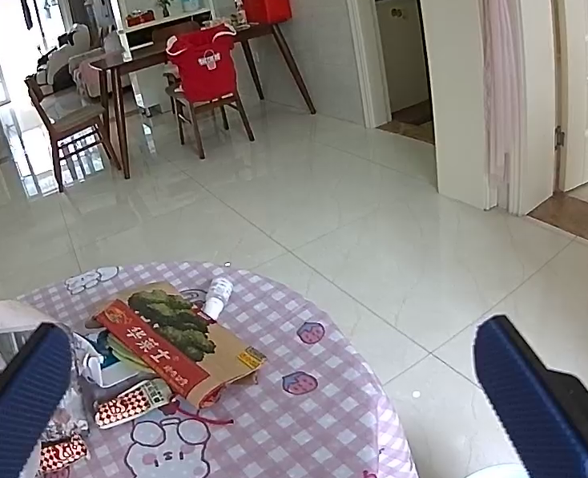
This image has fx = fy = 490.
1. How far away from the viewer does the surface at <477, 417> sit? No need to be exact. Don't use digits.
One hundred ten centimetres.
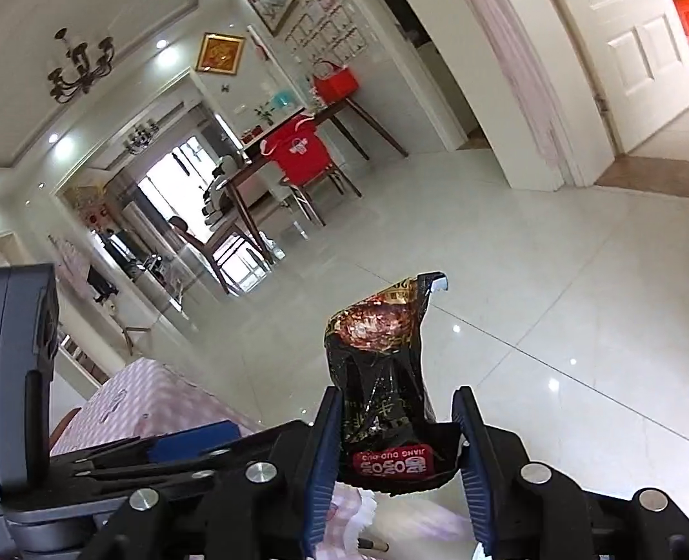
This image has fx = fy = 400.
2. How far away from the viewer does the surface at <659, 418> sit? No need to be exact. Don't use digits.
Fifty-nine centimetres.
